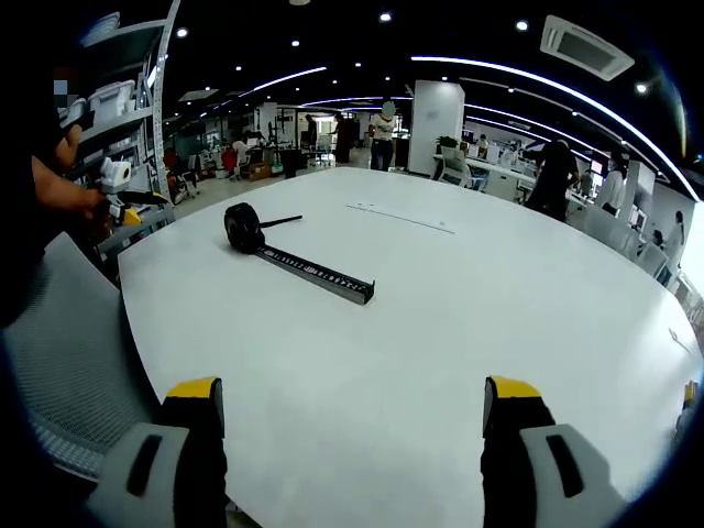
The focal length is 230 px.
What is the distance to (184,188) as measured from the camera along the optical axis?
11.278 ft

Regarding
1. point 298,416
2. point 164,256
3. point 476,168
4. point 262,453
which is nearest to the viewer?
point 262,453

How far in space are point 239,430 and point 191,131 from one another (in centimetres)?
693.1

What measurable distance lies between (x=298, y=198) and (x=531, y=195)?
277.5 cm

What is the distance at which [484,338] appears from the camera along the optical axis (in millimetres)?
247

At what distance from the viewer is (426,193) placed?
801 millimetres

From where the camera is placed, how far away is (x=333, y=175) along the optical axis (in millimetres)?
1009

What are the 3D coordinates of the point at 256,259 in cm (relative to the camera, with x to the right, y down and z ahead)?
(-17.3, -2.1, 38.4)

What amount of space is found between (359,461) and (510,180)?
328.9 cm

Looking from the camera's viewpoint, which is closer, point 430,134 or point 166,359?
point 166,359

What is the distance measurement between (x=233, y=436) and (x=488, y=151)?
19.687 ft

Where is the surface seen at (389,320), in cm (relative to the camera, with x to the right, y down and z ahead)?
(4.2, 6.0, 27.5)

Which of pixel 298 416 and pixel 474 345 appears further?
pixel 474 345

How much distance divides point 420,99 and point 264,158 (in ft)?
13.161

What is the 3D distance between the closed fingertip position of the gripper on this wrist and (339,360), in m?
0.106

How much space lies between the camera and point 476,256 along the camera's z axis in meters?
0.413

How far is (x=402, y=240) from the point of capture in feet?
1.497

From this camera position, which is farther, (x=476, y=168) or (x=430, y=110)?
(x=430, y=110)

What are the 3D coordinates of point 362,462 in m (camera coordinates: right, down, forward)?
(0.006, 0.151, 0.138)

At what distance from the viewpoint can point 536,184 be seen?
79.86 inches

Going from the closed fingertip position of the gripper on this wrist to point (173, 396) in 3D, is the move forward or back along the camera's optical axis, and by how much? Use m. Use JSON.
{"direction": "back", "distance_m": 0.055}

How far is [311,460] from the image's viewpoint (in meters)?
0.137

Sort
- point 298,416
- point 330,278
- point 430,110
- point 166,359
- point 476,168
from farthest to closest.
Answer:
point 430,110, point 476,168, point 330,278, point 166,359, point 298,416

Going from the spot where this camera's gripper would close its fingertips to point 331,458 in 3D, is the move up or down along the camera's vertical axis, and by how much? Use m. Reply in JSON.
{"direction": "down", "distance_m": 0.087}

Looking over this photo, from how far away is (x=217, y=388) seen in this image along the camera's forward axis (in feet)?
0.296

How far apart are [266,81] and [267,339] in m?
6.380

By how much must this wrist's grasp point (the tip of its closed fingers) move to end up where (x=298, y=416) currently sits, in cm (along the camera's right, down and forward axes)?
(-5.4, 6.6, 4.6)
